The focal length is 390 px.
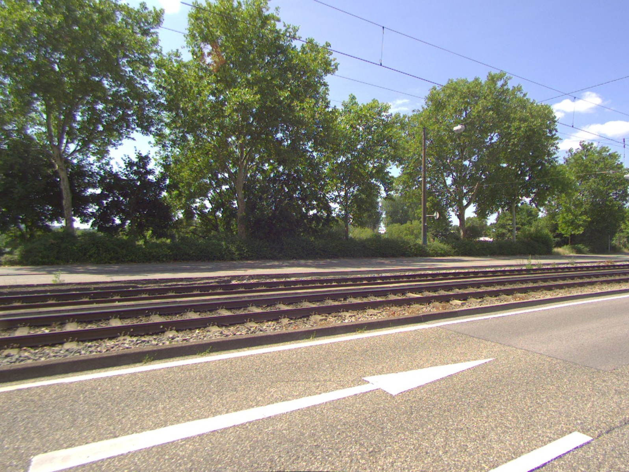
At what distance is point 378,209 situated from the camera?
31691mm

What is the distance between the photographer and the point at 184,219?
3719cm

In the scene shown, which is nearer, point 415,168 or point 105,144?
point 105,144

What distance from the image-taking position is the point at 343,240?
1172 inches

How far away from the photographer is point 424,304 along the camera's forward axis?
336 inches

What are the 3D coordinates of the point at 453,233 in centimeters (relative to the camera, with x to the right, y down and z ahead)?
(1440, -22, 4043)

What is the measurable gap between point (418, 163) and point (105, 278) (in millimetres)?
32888

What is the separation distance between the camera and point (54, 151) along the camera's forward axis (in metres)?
21.0

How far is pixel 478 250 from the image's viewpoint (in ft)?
130

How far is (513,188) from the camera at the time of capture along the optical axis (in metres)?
45.6

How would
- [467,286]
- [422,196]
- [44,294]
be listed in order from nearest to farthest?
[44,294] → [467,286] → [422,196]

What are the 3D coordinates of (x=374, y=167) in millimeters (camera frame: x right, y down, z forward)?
(4407, -4875, 28802)

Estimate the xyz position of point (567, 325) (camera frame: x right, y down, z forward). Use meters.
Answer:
(4.35, 1.48, 6.75)

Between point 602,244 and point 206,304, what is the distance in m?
66.0

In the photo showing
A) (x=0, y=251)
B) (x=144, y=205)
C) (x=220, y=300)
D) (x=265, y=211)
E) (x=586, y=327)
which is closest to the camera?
(x=586, y=327)

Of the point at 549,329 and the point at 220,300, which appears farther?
the point at 220,300

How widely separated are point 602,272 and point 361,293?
1315cm

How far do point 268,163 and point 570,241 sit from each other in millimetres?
42196

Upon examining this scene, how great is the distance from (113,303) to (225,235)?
60.1 feet

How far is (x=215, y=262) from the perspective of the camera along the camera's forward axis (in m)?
21.1

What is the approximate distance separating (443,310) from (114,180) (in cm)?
2069

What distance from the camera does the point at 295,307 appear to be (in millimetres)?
7313

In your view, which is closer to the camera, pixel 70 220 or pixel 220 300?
pixel 220 300
